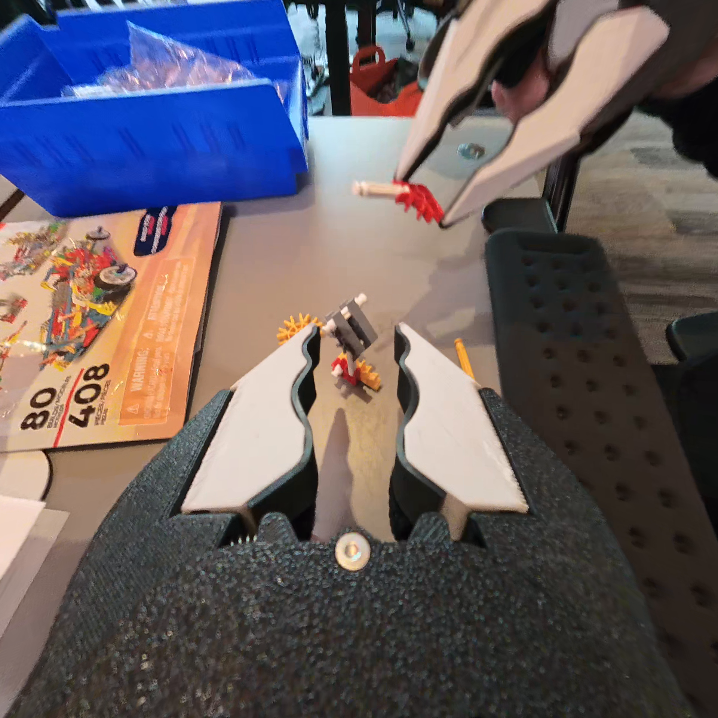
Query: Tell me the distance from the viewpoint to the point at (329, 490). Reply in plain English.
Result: In this image, the depth of the point at (329, 490) is roughly 0.193 meters.
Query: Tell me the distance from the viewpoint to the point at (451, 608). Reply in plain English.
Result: In this image, the depth of the point at (451, 608) is roughly 0.045 meters.
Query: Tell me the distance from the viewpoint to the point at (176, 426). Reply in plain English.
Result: In this image, the depth of the point at (176, 426) is roughly 0.210 meters.
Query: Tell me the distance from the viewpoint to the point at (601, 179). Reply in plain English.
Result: In this image, the depth of the point at (601, 179) is roughly 1.480 meters.
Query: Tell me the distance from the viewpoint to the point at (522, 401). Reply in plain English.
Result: In this image, the depth of the point at (522, 401) is roughly 0.200 meters.
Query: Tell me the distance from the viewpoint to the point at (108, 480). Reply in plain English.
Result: In this image, the depth of the point at (108, 480) is roughly 0.200 meters.
